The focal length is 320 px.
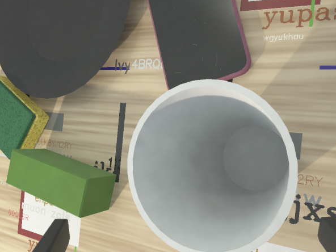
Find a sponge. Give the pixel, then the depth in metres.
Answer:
[8,115], 0.329 metres

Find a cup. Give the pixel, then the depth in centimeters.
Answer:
[212, 169], 22.4 centimeters

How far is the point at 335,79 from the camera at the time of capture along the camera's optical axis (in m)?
0.215

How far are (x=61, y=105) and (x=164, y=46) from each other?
5.19 inches

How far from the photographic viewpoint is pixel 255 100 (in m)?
0.127

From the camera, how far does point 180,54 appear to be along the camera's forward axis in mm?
260

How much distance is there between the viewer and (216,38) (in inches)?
9.71

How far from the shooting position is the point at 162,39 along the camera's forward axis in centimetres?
26.9

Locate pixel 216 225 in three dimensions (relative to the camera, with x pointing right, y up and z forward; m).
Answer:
(0.025, -0.052, 0.163)

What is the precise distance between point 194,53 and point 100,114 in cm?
11.1

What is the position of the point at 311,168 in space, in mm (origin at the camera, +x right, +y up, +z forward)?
(100, -30, 219)

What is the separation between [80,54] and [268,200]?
0.224 metres

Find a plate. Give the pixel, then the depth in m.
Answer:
[57,31], 0.330 m

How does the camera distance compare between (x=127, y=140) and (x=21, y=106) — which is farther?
(x=21, y=106)

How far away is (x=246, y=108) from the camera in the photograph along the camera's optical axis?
17.1 centimetres

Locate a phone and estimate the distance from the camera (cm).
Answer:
(197, 30), 25.4 cm

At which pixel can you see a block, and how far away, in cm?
(61, 181), 26.9 cm

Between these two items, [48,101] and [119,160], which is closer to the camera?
[119,160]

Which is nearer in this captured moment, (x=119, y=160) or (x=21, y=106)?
(x=119, y=160)

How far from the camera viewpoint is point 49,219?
12.91 inches

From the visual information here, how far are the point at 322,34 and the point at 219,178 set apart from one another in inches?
4.85

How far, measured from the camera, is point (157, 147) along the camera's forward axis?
0.168 metres
